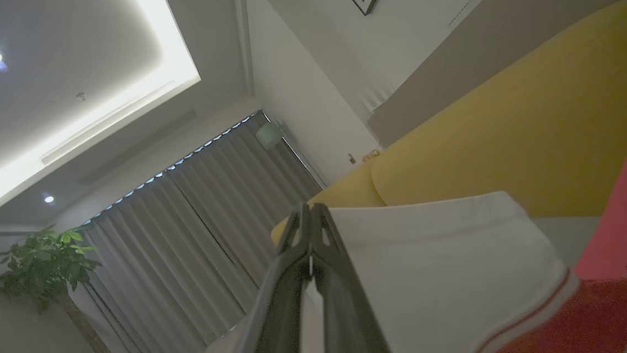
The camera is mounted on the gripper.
[request] What distance is there between the spot at pixel 577,245 and the spot at pixel 19,308 in m? Number only.
[reply] 3.53
[request] Between the spot at pixel 19,308 and the spot at pixel 102,244, what's closest to the camera?
[reply] spot at pixel 19,308
[request] What's the camera's distance to the spot at pixel 266,109 in m? Number only.
[reply] 3.67
[request] What's the distance from my viewpoint to the spot at pixel 301,122 in m? Number only.
[reply] 2.82
[request] Which would the camera see as farther away: the spot at pixel 125,217 or the spot at pixel 577,245?
[reply] spot at pixel 125,217
[request] What's the camera depth reading for the spot at pixel 169,182 in m? Number only.
[reply] 3.43
[request] How far apart, point to point, are the spot at pixel 266,109 and the spot at pixel 102,244 in m? Number only.
[reply] 2.66
